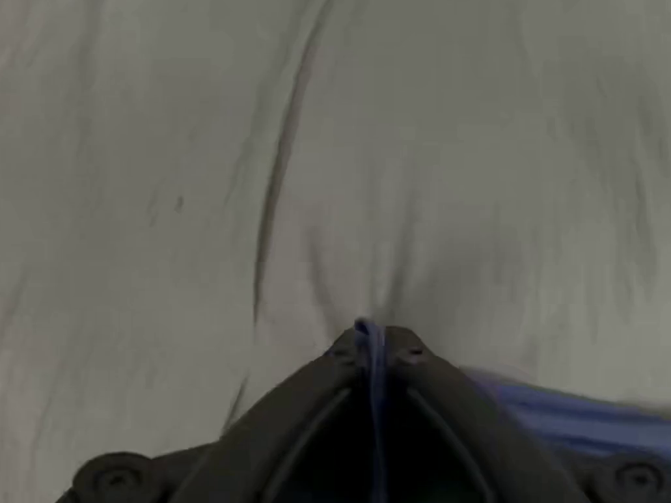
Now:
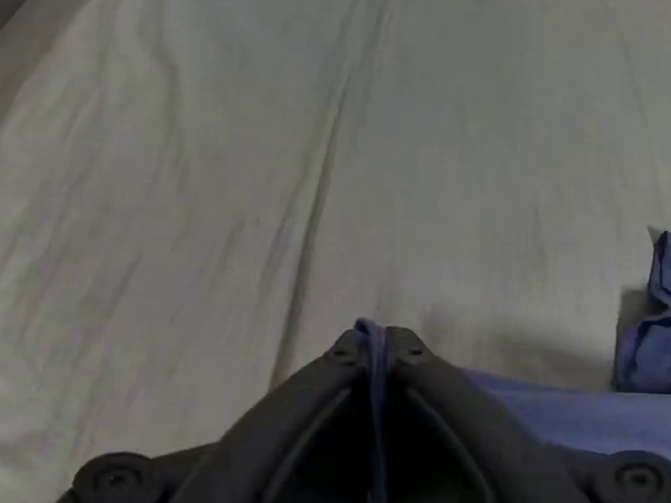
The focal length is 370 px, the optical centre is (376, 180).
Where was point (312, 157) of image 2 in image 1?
[271, 92]
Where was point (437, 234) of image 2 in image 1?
[487, 224]
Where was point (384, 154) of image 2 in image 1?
[393, 84]
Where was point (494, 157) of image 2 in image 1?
[569, 93]
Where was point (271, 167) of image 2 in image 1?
[204, 113]
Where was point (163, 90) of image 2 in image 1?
[82, 21]
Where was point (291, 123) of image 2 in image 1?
[242, 43]
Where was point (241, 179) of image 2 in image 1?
[158, 134]
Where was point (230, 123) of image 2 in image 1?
[154, 52]
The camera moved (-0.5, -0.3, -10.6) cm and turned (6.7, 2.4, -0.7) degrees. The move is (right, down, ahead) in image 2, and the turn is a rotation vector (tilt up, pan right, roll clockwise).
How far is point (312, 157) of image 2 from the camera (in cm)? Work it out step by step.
Match in image 1: (271, 92)
Lens distortion: small
Corrected for the turn = (271, 92) rotated by (-6.7, -2.4, 0.7) degrees = (257, 135)
Parallax in x = 257 - 312 = -55 px
Pixels from centre = 257 - 376 = -119 px
Depth = (focal length * move right - pixels from centre * move ahead) / parallax = (370 * (-0.5) - (-119) * (-10.6)) / (-55) = (-185 - 1261.4) / (-55) = -1446.4 / (-55) = 26.3 cm
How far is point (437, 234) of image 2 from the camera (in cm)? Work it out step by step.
Match in image 1: (487, 224)
Lens distortion: small
Corrected for the turn = (487, 224) rotated by (-6.7, -2.4, 0.7) degrees = (472, 269)
Parallax in x = 472 - 437 = 35 px
Pixels from centre = 472 - 376 = 96 px
Depth = (focal length * move right - pixels from centre * move ahead) / parallax = (370 * (-0.5) - 96 * (-10.6)) / 35 = (-185 - (-1017.6)) / 35 = 832.6 / 35 = 23.8 cm
